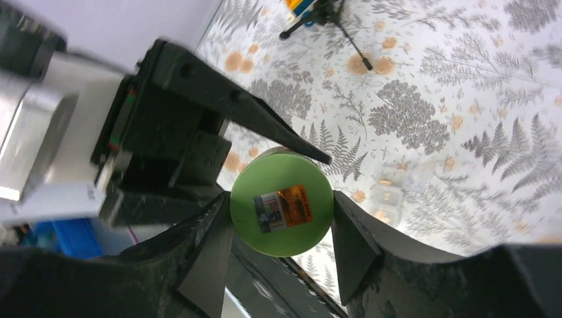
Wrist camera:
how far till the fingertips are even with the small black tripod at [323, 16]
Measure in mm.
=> 396 mm
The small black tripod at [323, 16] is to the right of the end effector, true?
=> yes
